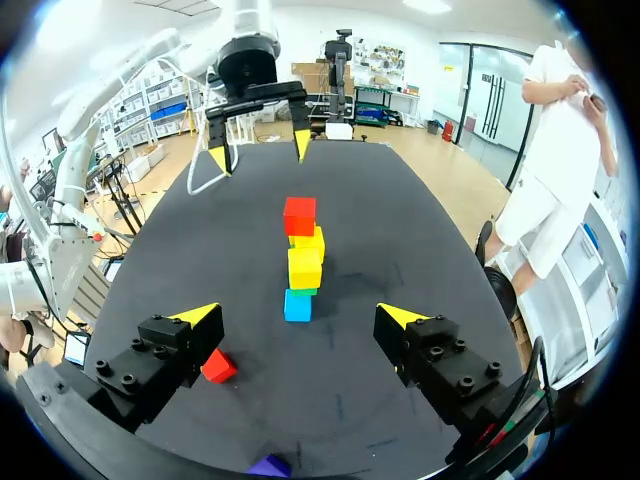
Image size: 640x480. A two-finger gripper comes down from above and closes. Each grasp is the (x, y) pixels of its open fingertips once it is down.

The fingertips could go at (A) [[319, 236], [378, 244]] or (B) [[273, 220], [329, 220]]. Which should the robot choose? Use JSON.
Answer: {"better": "B", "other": "finger_hits_object"}

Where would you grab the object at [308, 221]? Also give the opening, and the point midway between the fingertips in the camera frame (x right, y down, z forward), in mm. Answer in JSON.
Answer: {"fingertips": [[271, 238], [337, 241]], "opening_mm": 68, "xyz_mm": [-2, 8, 220]}

